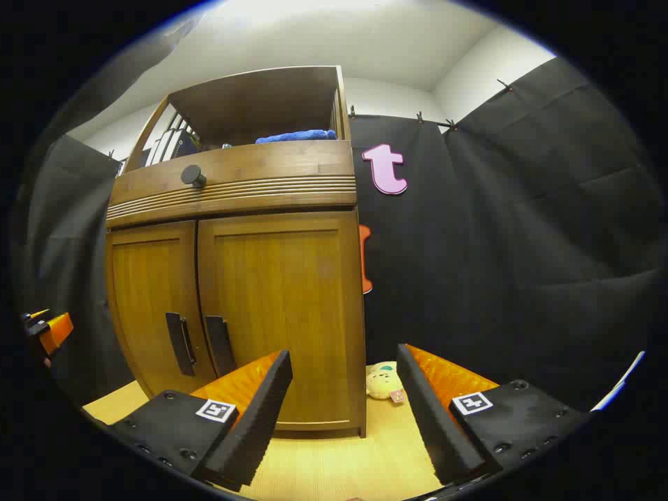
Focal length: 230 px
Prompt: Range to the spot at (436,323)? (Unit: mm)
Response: about 956 mm

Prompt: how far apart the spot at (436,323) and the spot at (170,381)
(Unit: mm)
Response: about 1105 mm

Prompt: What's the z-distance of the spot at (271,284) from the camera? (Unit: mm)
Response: about 397 mm

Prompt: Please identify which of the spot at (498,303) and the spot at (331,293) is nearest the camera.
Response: the spot at (331,293)

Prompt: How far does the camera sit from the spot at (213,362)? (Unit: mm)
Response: about 378 mm

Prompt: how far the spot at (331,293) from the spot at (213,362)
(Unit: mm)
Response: about 319 mm

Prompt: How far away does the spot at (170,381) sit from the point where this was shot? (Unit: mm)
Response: about 357 mm

